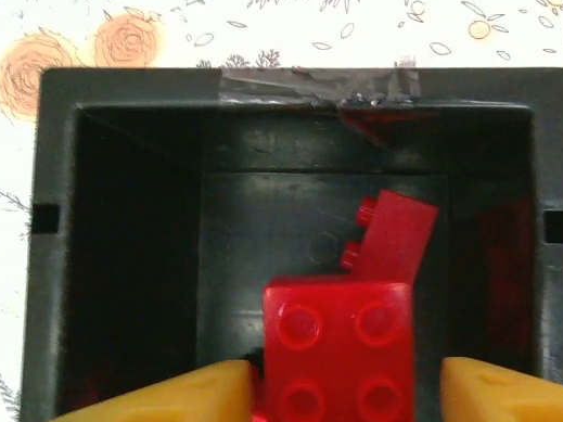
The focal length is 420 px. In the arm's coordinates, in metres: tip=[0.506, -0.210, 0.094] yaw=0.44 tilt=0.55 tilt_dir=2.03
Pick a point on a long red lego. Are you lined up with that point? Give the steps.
Long red lego: pixel (335, 374)
Going straight down, the gripper lands at: (347, 377)
Gap right in the image ~ -0.002 m
Gap up in the image ~ 0.002 m
Image right, in the arm's axes = (cos(yaw), sin(yaw)) = (cos(0.44), sin(0.44)) = (0.905, 0.426)
Image up, in the arm's axes = (-sin(yaw), cos(yaw)) = (-0.426, 0.905)
Move = gap right * image right + gap up * image up = -0.002 * (0.905, 0.426) + 0.002 * (-0.426, 0.905) = (-0.003, 0.001) m
Target = tip + move = (0.506, -0.210) + (-0.003, 0.001) = (0.503, -0.209) m
Distance to move = sqrt((-0.003)**2 + 0.001**2) = 0.003 m
Lined up (within 0.02 m)? 0.003 < 0.02, so yes
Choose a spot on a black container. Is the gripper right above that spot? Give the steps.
Black container: pixel (119, 234)
Going straight down, the gripper lands at: (347, 377)
Gap right in the image ~ -0.060 m
Gap up in the image ~ 0.034 m
Image right, in the arm's axes = (cos(yaw), sin(yaw)) = (cos(0.44), sin(0.44)) = (0.905, 0.426)
Image up, in the arm's axes = (-sin(yaw), cos(yaw)) = (-0.426, 0.905)
Move = gap right * image right + gap up * image up = -0.060 * (0.905, 0.426) + 0.034 * (-0.426, 0.905) = (-0.069, 0.005) m
Target = tip + move = (0.506, -0.210) + (-0.069, 0.005) = (0.437, -0.205) m
Distance to move = sqrt((-0.069)**2 + 0.005**2) = 0.069 m
Lined up (within 0.02 m)? 0.069 >= 0.02, so no
